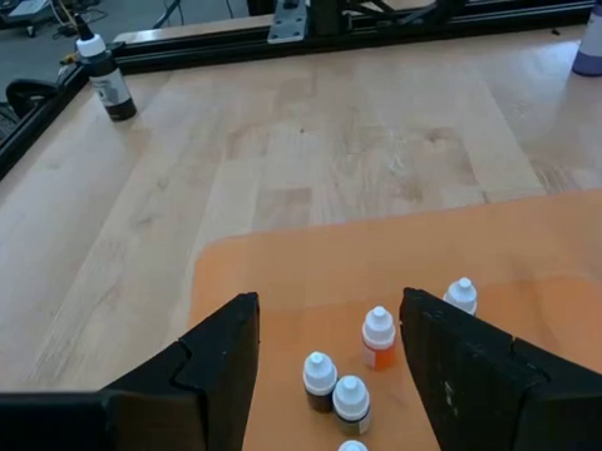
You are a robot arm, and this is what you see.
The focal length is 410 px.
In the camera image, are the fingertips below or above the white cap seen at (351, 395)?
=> The fingertips appear above the white cap seen at (351, 395) in the camera image.
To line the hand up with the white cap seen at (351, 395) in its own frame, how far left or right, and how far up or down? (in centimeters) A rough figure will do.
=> Move the gripper 2 centimeters to the right and 8 centimeters down.
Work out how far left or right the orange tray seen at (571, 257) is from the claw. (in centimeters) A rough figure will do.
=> 18 centimeters to the right, roughly.
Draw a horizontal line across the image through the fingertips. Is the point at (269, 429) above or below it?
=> In the image, the point at (269, 429) is below the fingertips.
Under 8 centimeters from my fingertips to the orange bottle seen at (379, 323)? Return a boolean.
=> false
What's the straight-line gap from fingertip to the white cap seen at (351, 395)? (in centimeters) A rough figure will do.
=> roughly 10 centimeters
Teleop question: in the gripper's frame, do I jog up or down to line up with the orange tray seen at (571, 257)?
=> You'd move down.
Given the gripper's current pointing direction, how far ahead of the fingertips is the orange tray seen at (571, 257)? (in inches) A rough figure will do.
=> Close to 6 inches.
